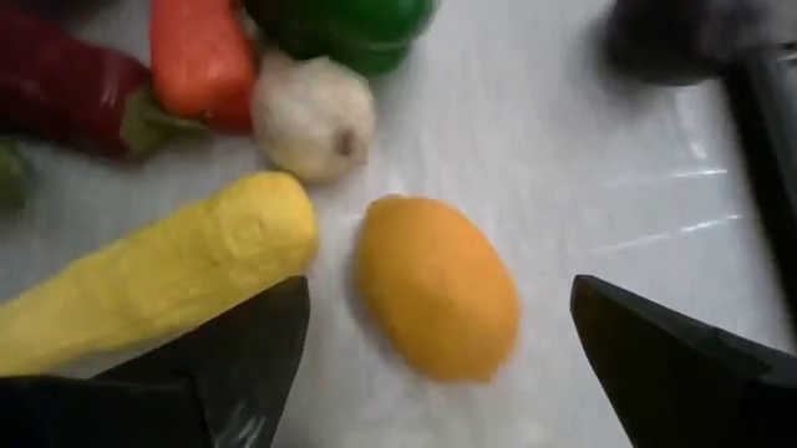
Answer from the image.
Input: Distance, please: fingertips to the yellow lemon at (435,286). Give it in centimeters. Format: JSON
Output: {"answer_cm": 2.7}
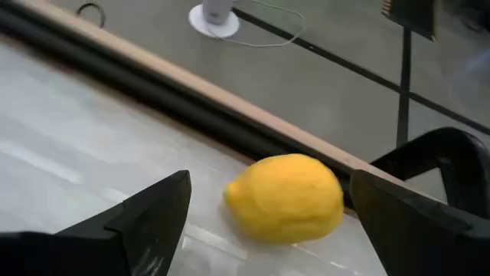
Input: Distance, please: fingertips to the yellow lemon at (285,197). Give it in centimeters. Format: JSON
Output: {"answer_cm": 2.7}
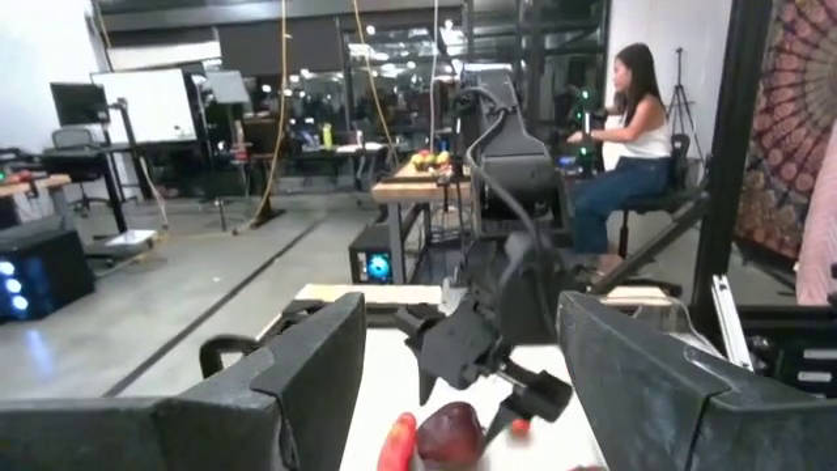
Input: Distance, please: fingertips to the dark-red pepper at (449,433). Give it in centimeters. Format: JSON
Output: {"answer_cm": 39.6}
